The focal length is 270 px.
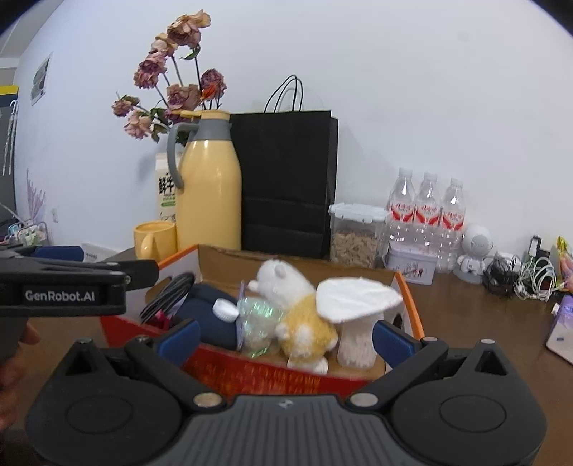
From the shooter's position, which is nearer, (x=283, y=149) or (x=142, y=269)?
(x=142, y=269)

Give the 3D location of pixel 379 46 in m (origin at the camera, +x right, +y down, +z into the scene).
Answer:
(0.228, -0.523, 0.473)

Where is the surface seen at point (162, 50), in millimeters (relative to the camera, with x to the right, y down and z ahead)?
(-294, -488, 429)

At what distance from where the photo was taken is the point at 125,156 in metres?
0.831

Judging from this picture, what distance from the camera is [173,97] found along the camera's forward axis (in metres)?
0.464

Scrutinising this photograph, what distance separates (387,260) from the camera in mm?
532

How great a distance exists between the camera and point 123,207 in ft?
2.973

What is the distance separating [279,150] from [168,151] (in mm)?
238

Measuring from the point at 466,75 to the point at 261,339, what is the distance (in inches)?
28.57

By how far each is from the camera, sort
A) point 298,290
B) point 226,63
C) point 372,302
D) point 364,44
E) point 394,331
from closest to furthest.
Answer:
1. point 394,331
2. point 372,302
3. point 298,290
4. point 364,44
5. point 226,63

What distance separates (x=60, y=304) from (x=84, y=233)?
1355 millimetres

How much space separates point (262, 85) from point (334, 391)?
2.326 ft

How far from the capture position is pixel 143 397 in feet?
0.167

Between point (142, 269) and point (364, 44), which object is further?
point (364, 44)

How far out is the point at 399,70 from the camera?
48.2 cm

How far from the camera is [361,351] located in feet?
0.871

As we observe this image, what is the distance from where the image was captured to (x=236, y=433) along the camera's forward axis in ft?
0.147

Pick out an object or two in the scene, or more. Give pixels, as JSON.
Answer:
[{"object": "white-and-yellow plush toy", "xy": [290, 305]}]
